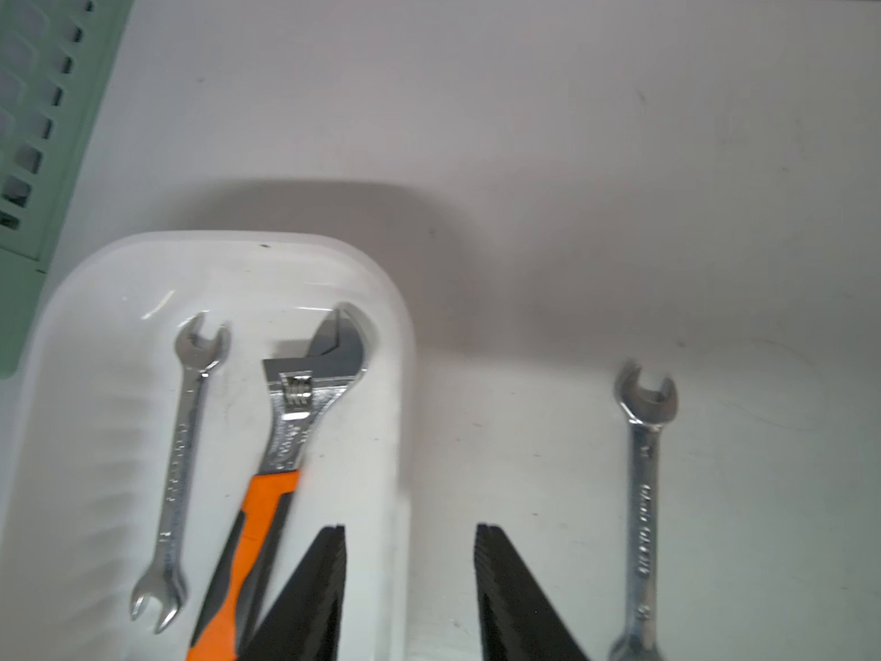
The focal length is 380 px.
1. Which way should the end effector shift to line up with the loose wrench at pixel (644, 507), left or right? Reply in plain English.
The lateral correction needed for the loose wrench at pixel (644, 507) is to the right.
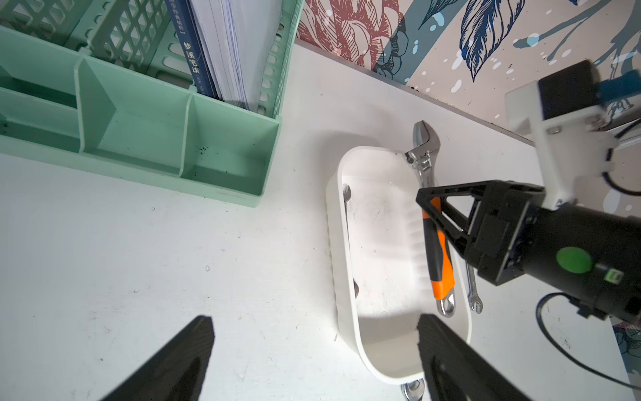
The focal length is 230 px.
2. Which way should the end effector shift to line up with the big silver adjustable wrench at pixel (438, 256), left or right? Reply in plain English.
The lateral correction needed for the big silver adjustable wrench at pixel (438, 256) is to the right.
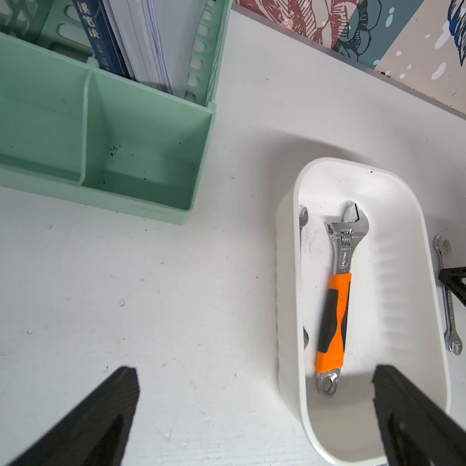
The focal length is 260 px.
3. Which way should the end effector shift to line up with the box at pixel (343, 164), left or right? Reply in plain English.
The lateral correction needed for the box at pixel (343, 164) is to the right.
